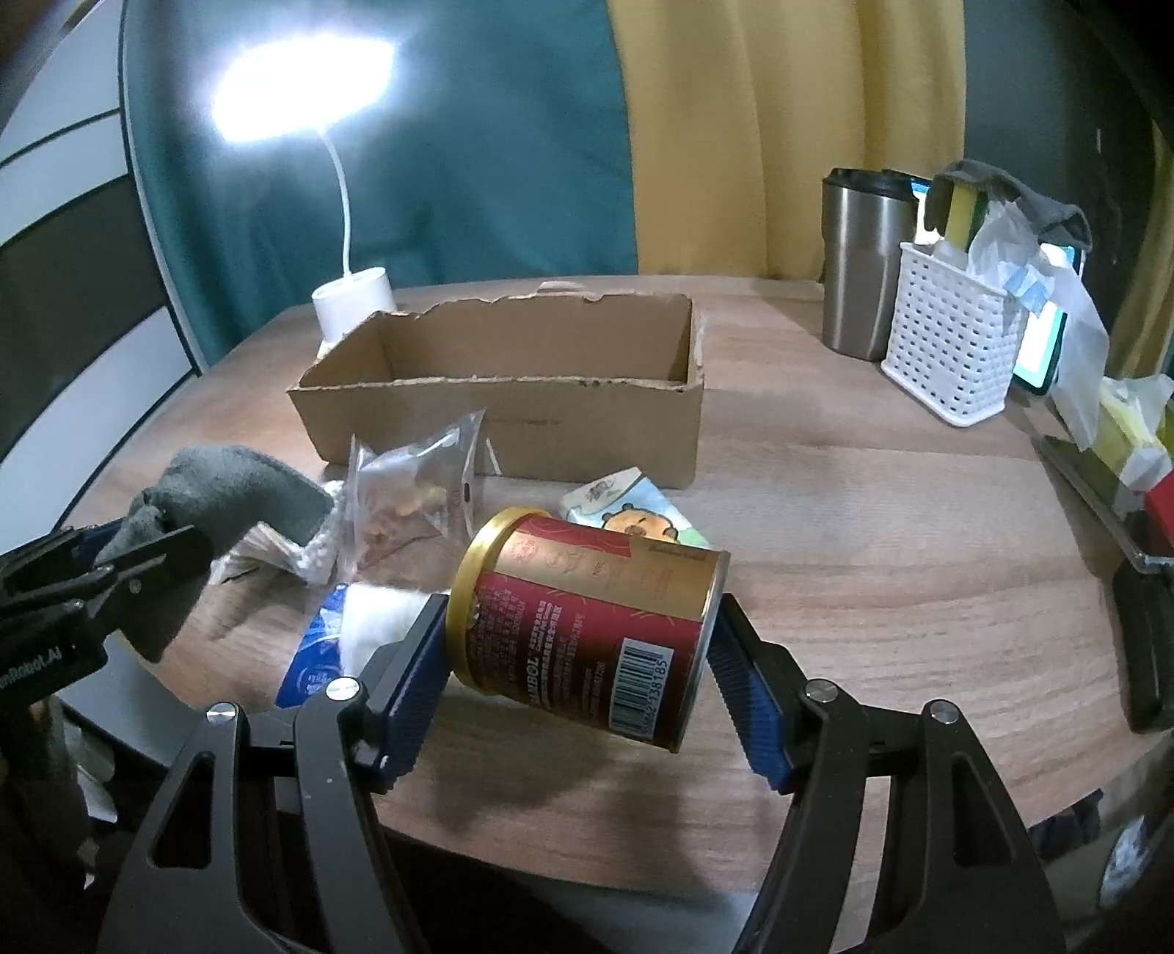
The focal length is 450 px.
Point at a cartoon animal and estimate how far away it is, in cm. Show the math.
Pixel: (633, 521)
Endpoints: (604, 512), (676, 528)
Apparent size = √((676 - 604)² + (528 - 512)²) = 74 px
Actual size ≈ 3.3 cm
Depth = focal length × actual size / apparent size = 450 × 3.3 / 74 = 20.1 cm
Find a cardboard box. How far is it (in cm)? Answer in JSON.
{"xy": [585, 385], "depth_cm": 20.5}
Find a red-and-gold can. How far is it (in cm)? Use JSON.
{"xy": [585, 624], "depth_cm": 9.2}
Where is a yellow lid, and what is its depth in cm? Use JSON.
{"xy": [486, 544], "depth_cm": 10.7}
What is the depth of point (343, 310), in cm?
42.0
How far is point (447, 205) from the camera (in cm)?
49.0
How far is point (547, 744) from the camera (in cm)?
15.0
